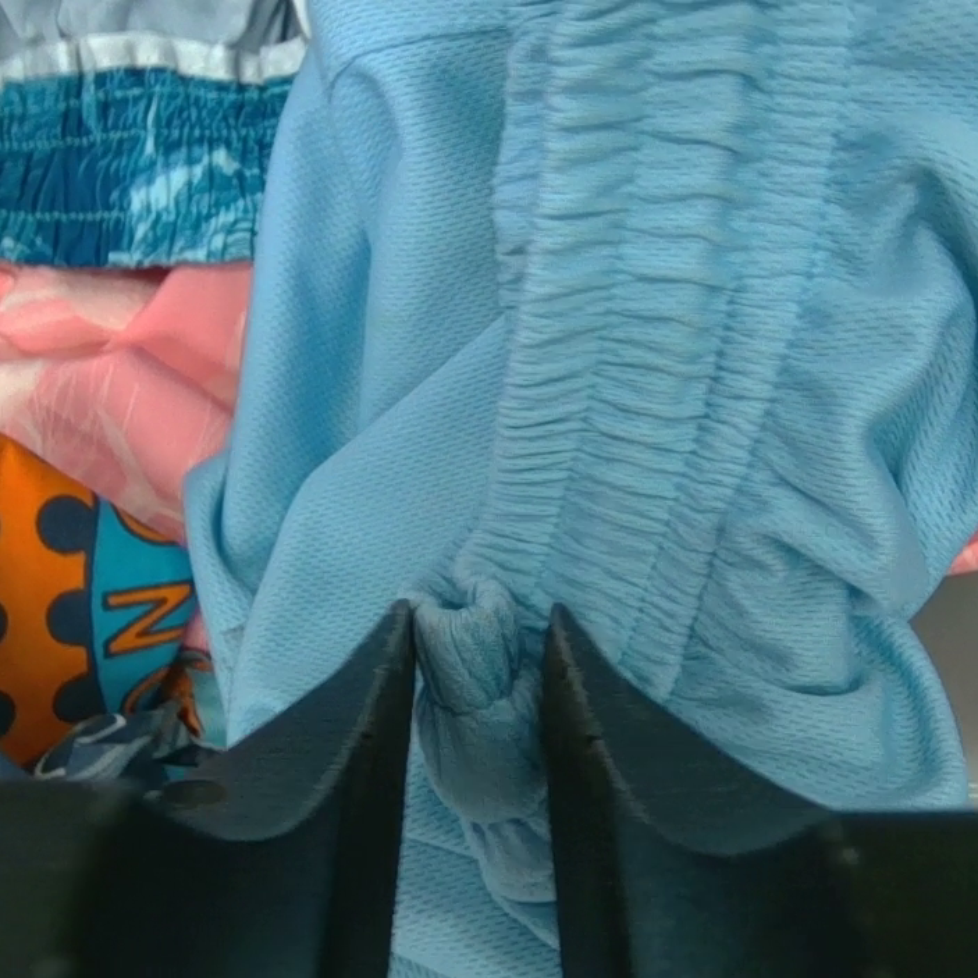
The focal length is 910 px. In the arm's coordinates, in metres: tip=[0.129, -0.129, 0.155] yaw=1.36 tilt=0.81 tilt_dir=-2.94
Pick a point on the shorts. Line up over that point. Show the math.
Shorts: at (690, 313)
Going straight down, the gripper lands at: (481, 624)
Error right in the picture ≈ 0.032 m
Error up in the picture ≈ 0.050 m
Picture right, in the arm's axes = (cos(yaw), sin(yaw)) = (cos(1.36), sin(1.36)) = (0.209, 0.978)
Picture up, in the arm's axes = (-sin(yaw), cos(yaw)) = (-0.978, 0.209)
Move = error right × picture right + error up × picture up = 0.032 × (0.209, 0.978) + 0.050 × (-0.978, 0.209) = (-0.042, 0.042) m
New position = tip + move = (0.129, -0.129) + (-0.042, 0.042) = (0.087, -0.087) m
Length of the move = √((-0.042)² + 0.042²) = 0.059 m
Lined up to begin with (within 0.02 m)? 0.059 ≥ 0.02, so no
